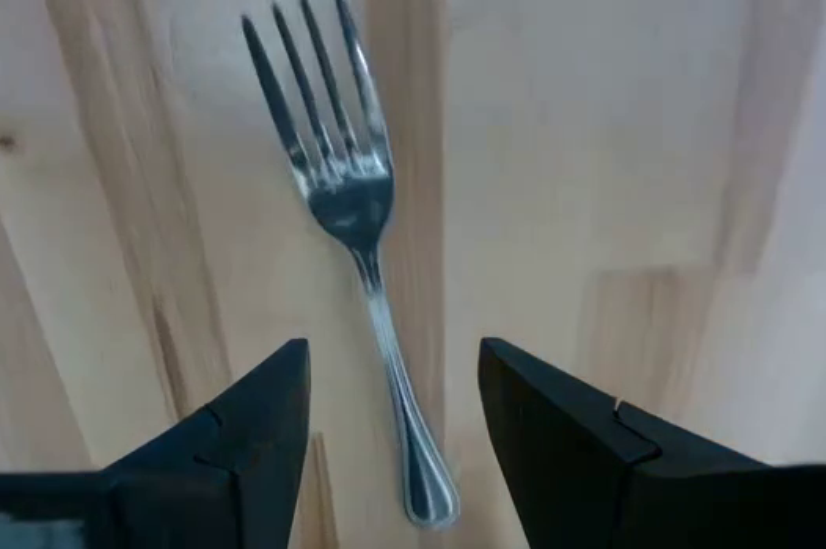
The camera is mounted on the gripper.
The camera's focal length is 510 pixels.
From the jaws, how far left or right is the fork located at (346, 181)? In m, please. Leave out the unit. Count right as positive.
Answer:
-0.014
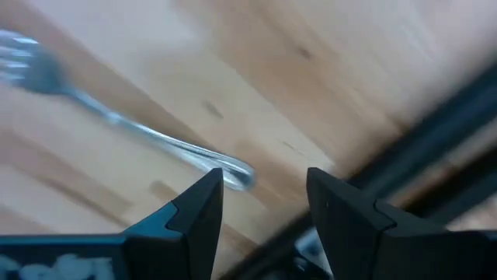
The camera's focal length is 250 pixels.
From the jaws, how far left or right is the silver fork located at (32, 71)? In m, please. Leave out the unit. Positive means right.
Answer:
-0.127
